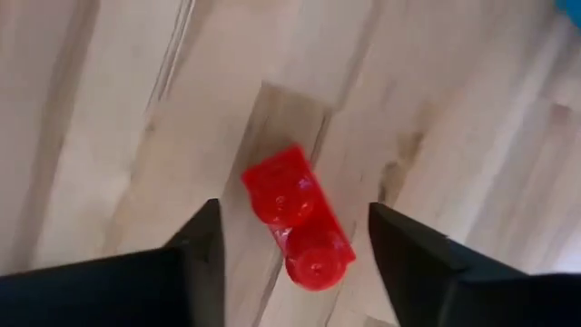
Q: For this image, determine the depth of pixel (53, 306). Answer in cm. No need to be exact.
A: 4 centimeters
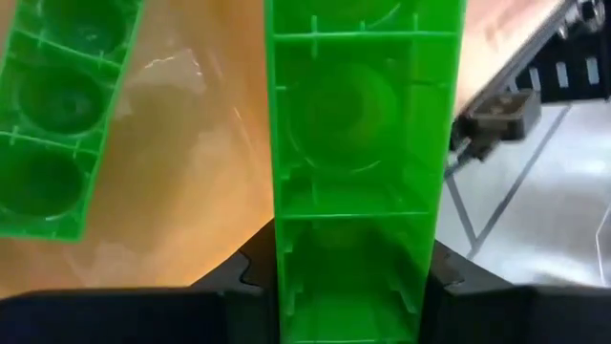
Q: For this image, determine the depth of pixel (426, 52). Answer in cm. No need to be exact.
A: 6 centimeters
